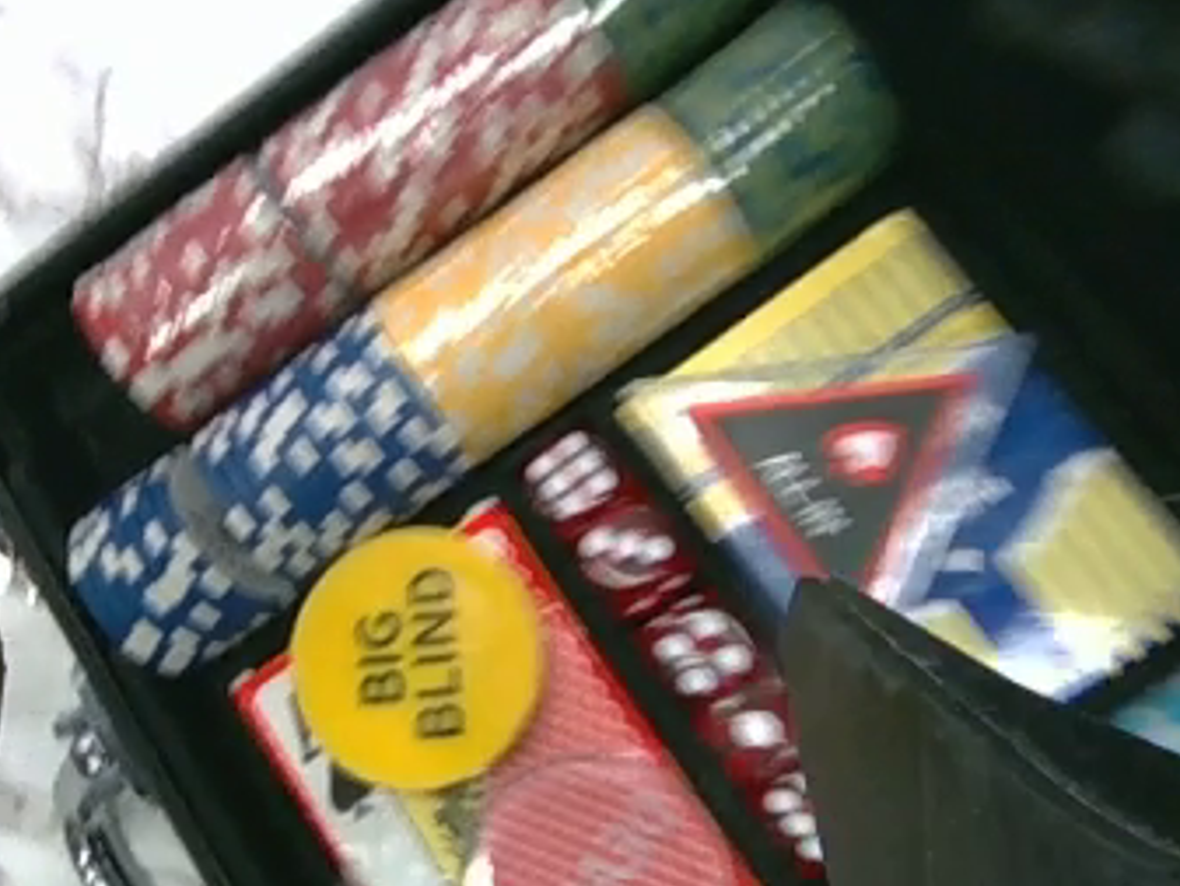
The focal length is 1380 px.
### The yellow disc located at [418, 667]: how wide? [cm]
4.9 centimetres

### Say the depth of the yellow disc located at [418, 667]. [cm]
26.2 centimetres

